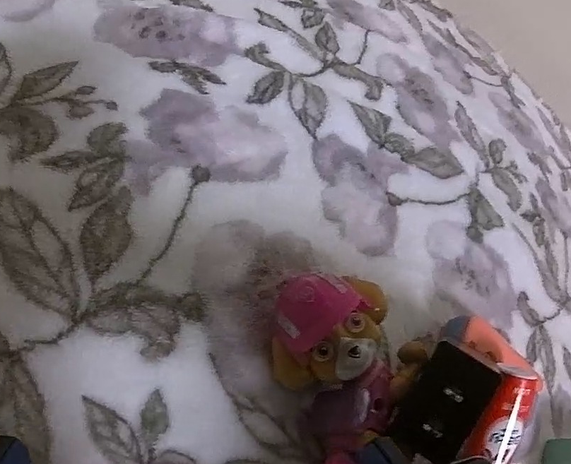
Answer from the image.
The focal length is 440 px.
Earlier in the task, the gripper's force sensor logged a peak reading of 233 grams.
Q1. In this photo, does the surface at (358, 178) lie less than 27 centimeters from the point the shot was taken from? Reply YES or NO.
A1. YES.

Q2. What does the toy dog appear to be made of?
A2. The toy dog appears to be made of plastic.

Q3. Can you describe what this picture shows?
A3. A small toy dog with a pink helmet lies near a black object and a red cylindrical item on a soft, flower-patterned fabric.

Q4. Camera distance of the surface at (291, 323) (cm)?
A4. 14.0 centimeters.

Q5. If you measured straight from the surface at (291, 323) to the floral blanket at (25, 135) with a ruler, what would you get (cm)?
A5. 12.9 centimeters.

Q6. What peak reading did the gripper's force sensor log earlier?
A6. The force sensor logged a peak reading of 233 grams.

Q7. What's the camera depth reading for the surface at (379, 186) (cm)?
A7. 21.8 centimeters.

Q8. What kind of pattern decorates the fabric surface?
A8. The fabric has a pattern of pale purple flowers with grey-brown leaves and stems.

